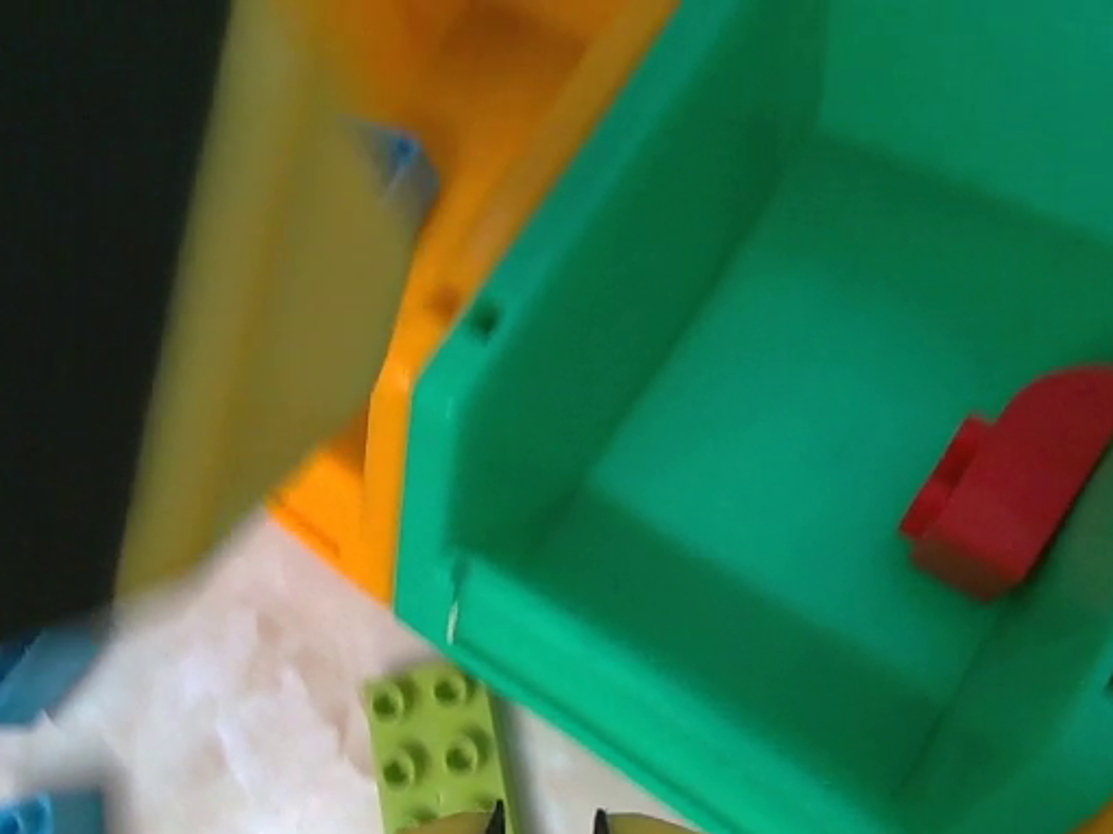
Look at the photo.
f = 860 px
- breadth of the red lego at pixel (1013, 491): 27 mm
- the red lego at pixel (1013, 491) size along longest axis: 49 mm
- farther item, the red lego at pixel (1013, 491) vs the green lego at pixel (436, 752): the green lego
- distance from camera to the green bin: 205 mm
